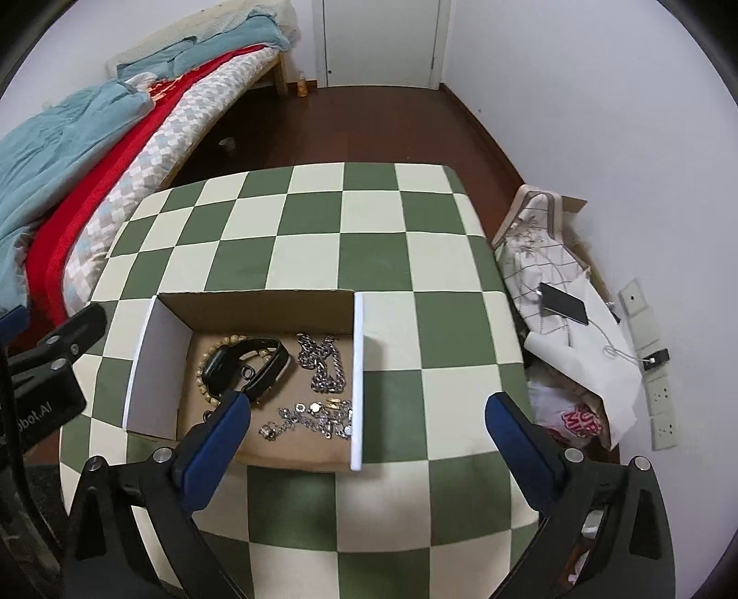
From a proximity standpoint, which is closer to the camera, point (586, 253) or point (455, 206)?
point (455, 206)

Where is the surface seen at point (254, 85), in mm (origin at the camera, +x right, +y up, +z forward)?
(-884, 1799, 1568)

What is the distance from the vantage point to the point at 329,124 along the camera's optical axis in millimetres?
1325

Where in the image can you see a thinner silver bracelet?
[309,422]

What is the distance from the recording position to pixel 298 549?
0.17m

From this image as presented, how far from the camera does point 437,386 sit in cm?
24.1

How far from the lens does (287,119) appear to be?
4.528ft

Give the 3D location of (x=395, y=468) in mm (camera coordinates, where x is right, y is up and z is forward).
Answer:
(24, -127, 207)

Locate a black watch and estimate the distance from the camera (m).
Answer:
[245,360], 0.245 m

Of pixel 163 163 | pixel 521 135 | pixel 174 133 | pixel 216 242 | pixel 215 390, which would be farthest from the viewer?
pixel 521 135

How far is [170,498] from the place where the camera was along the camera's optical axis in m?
0.05

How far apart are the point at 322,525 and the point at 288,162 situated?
132.4 centimetres

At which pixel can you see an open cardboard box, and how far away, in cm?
[258,304], 21.2 cm

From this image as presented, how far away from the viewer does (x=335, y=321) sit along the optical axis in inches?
9.37

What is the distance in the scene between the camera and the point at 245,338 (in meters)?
0.25

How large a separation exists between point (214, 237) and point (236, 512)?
1.035 ft

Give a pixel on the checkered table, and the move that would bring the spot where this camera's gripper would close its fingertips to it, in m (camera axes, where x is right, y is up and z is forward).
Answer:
(369, 221), offset (0.002, 0.146, 0.201)

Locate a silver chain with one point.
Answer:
(321, 364)

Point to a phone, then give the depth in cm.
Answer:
(563, 303), 56.1 cm

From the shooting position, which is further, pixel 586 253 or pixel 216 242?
pixel 586 253

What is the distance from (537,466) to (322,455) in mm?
182

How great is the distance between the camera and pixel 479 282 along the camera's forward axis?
29.3 cm

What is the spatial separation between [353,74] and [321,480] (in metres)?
2.40
